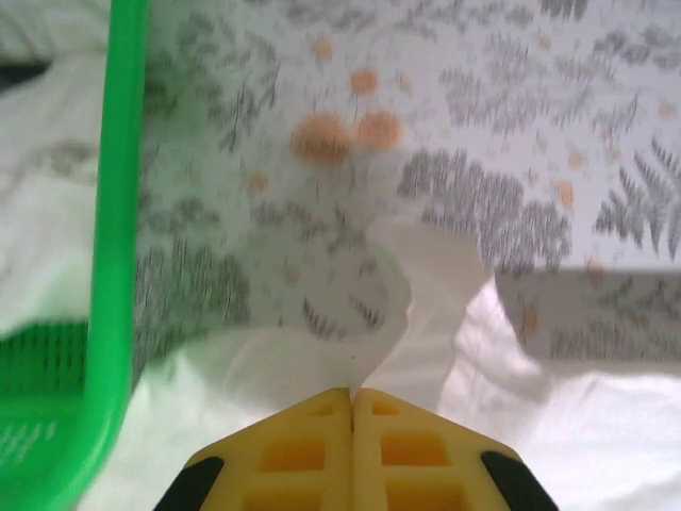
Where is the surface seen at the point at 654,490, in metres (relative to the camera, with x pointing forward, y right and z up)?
(0.271, 0.205, -0.154)

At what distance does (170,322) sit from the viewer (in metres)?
0.259

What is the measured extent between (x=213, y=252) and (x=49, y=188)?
95 millimetres

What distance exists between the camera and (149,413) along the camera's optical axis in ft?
0.800

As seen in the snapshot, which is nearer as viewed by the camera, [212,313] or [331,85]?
[212,313]

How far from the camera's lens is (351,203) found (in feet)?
0.925

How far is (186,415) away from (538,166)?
290mm

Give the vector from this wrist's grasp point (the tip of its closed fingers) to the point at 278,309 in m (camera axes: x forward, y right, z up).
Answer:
(0.173, -0.044, 0.000)

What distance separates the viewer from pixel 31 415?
23.4 cm

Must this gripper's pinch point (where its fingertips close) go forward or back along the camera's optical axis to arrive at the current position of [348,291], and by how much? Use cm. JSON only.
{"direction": "forward", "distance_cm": 17.9}

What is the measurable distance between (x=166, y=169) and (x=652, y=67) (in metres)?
0.373

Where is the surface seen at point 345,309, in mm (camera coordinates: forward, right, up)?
(271, 1, -35)

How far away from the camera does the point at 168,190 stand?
0.889ft

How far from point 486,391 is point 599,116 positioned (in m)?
0.222

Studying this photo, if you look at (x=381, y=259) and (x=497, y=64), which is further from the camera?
(x=497, y=64)

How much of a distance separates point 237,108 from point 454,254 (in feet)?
0.588

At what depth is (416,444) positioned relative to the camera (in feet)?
0.233

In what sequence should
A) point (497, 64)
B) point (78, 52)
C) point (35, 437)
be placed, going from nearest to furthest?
point (35, 437) → point (78, 52) → point (497, 64)

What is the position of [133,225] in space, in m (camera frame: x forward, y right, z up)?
(0.175, -0.090, 0.013)

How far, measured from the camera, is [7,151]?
23.4 centimetres

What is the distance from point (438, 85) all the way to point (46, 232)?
0.881 feet

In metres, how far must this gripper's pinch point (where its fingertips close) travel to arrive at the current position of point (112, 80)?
0.171

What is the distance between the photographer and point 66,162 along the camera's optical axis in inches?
9.18

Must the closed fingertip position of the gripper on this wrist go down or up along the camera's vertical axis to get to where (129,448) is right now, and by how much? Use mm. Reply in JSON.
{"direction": "down", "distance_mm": 80}

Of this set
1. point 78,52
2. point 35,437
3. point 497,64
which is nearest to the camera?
point 35,437

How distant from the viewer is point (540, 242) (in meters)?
0.291
